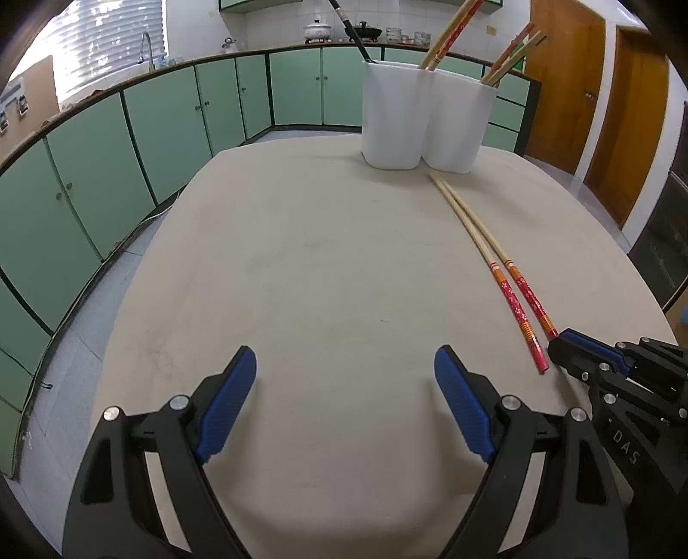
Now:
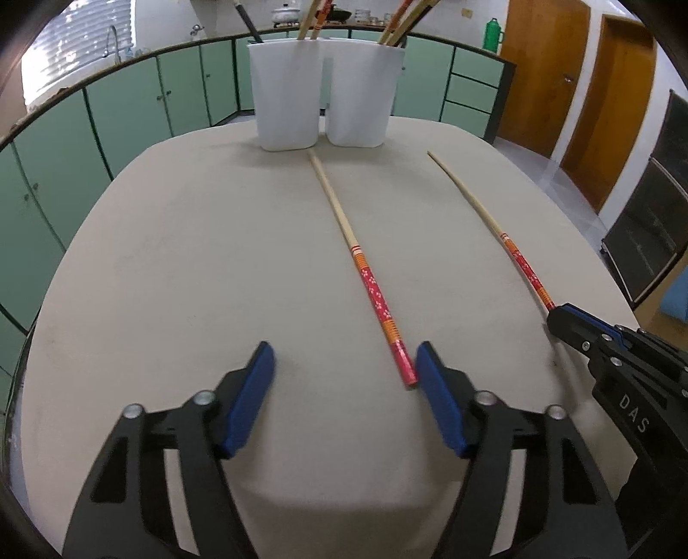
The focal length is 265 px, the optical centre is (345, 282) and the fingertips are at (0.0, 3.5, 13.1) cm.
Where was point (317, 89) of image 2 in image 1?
[428, 116]
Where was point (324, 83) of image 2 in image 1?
[434, 111]
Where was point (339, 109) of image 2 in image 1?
[443, 136]
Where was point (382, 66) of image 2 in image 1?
[482, 102]
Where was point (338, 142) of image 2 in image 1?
[436, 166]
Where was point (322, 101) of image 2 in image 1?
[429, 127]
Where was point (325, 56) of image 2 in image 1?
[439, 88]
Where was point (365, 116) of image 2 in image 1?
[464, 145]
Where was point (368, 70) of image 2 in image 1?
[472, 105]
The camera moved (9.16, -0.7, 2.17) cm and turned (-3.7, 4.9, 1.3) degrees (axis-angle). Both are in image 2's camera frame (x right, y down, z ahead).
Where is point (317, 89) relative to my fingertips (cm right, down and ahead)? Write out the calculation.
Match in image 1: (428, 116)
Lens distortion: too large to triangulate
Depth by eye ≈ 20.4 cm
Right of the camera ≈ -2.8 cm
Down from the camera ≈ -18.5 cm
Offset = (right, down, depth) − fingertips = (-2.8, -18.5, 20.4) − (0.0, 3.5, 13.1) = (-2.8, -22.0, 7.3) cm
Between the fingers? no
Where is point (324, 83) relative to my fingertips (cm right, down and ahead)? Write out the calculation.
Match in image 1: (434, 111)
Lens distortion: too large to triangulate
Depth by eye ≈ 20.1 cm
Right of the camera ≈ -2.0 cm
Down from the camera ≈ -19.1 cm
Offset = (right, down, depth) − fingertips = (-2.0, -19.1, 20.1) − (0.0, 3.5, 13.1) = (-2.0, -22.6, 7.0) cm
Between the fingers? no
